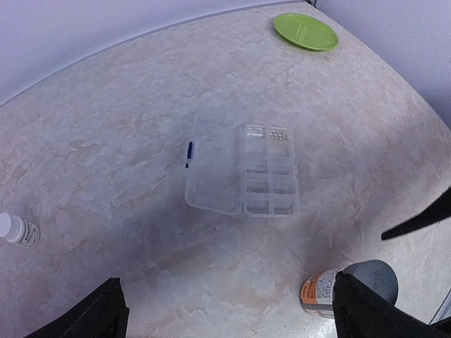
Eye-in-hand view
In the gripper's forward direction, the gap from the tips to the small white bottle measures 0.095m.
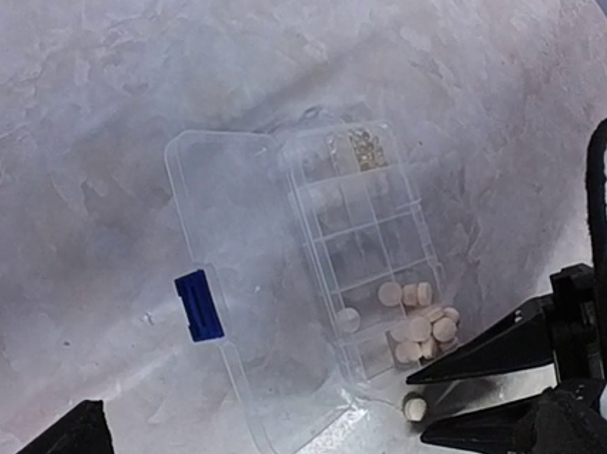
In the gripper's forward direction, the gap from the tips to the blue latch measures 0.077m.
